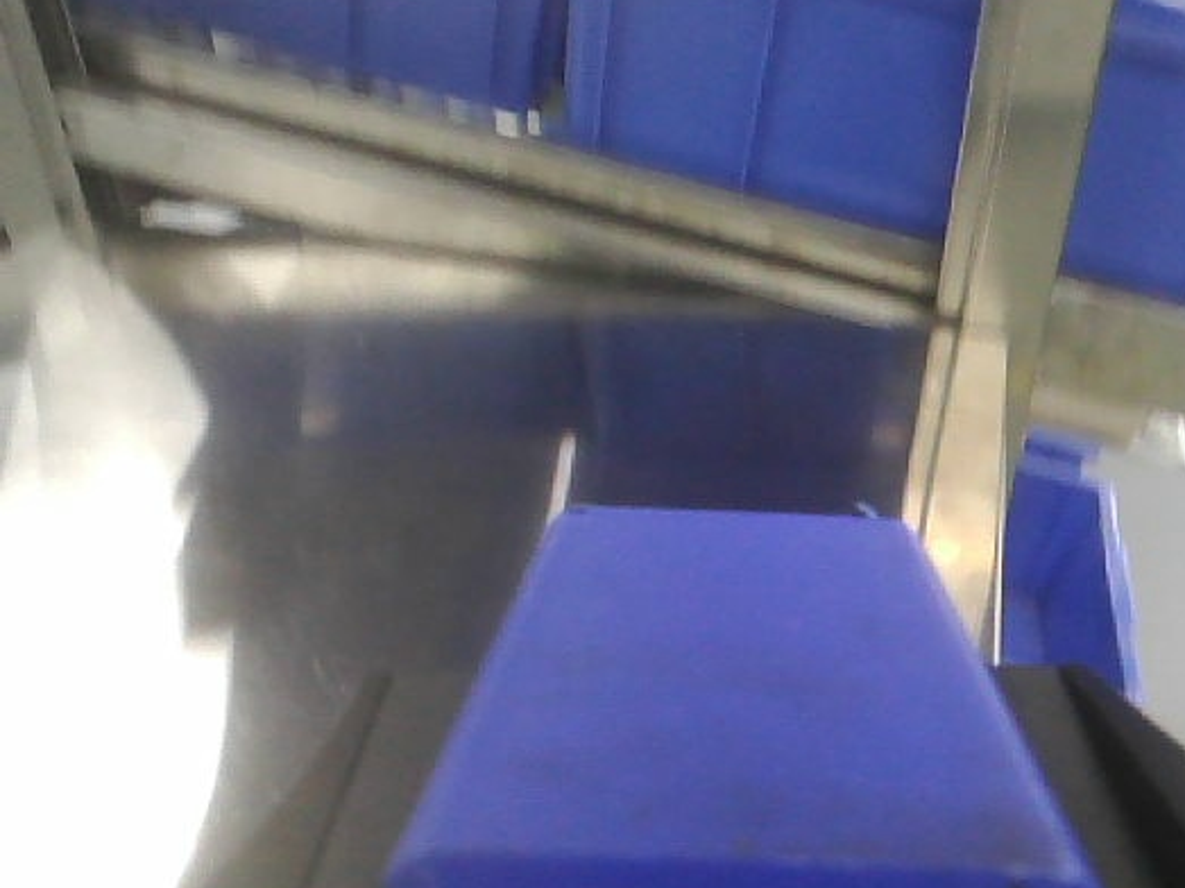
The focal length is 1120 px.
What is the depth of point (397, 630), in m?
0.421
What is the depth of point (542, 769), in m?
0.075
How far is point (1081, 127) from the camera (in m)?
0.571
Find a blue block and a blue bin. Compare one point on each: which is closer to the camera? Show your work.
Blue block: pixel (737, 784), depth ~ 7.4 cm
Blue bin: pixel (787, 69), depth ~ 66.0 cm
Depths: 7.4 < 66.0
Answer: blue block
